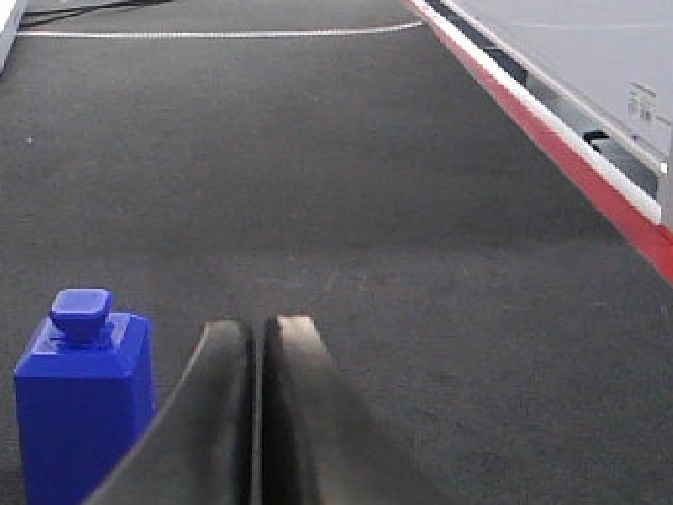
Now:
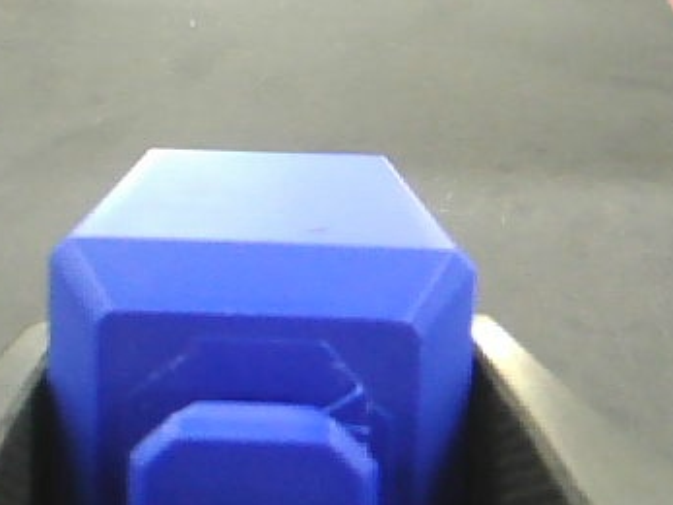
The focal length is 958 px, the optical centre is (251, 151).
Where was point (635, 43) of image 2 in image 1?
[475, 141]
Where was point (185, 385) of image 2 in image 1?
out of view
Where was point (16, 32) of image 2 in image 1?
out of view
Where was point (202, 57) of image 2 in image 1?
[38, 167]
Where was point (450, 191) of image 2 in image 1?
[304, 268]
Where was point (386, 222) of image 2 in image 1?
moved
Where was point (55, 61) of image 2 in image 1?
out of view
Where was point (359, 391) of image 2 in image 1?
out of view
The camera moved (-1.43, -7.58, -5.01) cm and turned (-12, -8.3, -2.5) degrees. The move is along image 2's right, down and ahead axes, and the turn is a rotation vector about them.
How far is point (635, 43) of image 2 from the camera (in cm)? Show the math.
In image 1: (475, 141)
Lens distortion: small
Without the rotation = (475, 141) rotated by (12, 8.3, 2.5) degrees = (640, -55)
Shift in y = -55 − 43 = -98 px
Pixels from centre = -55 − 151 = -206 px
Depth = (focal length × move down − pixels from centre × move ahead) ÷ shift = (958 × (-7.58) − (-206) × (-5.01)) ÷ (-98) = (-7261.64 − 1032.06) ÷ (-98) = -8293.7 ÷ (-98) = 84.6 cm
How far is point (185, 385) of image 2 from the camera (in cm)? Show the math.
In image 1: out of view, so can't triangulate
Estimated depth ≈ 9.6 cm
